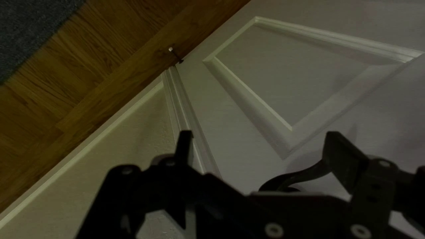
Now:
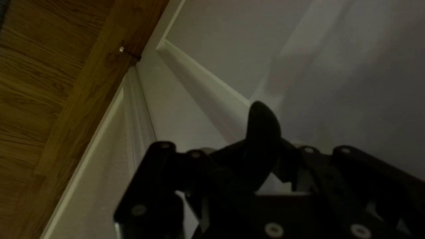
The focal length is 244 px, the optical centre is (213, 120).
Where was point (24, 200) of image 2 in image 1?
[36, 146]
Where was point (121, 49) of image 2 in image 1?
[169, 49]
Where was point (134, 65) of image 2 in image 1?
[174, 66]
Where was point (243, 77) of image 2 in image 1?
[288, 111]
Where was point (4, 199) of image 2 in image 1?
[20, 140]
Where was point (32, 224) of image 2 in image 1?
[32, 170]
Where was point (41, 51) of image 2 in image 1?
[106, 30]
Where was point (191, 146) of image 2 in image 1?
[239, 142]
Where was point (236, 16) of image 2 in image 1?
[288, 68]
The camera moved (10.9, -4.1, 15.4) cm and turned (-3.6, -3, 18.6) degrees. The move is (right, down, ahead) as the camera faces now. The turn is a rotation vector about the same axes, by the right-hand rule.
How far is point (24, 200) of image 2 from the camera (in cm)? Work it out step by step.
In image 1: (36, 146)
Lens distortion: small
Corrected for the turn = (36, 146) rotated by (3.6, 3, -18.6) degrees = (71, 181)
Shift in x = 71 - 24 = 47 px
Pixels from centre = 71 - 213 = -142 px
Depth = (focal length * move right - pixels from centre * move ahead) / shift = (244 * 10.9 - (-142) * 15.4) / 47 = (2659.6 - (-2186.8)) / 47 = 4846.4 / 47 = 103.1 cm
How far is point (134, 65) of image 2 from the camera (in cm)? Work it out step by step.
In image 1: (174, 66)
Lens distortion: small
Corrected for the turn = (174, 66) rotated by (3.6, 3, -18.6) degrees = (169, 64)
Shift in x = 169 - 134 = 35 px
Pixels from centre = 169 - 213 = -44 px
Depth = (focal length * move right - pixels from centre * move ahead) / shift = (244 * 10.9 - (-44) * 15.4) / 35 = (2659.6 - (-677.6)) / 35 = 3337.2 / 35 = 95.3 cm
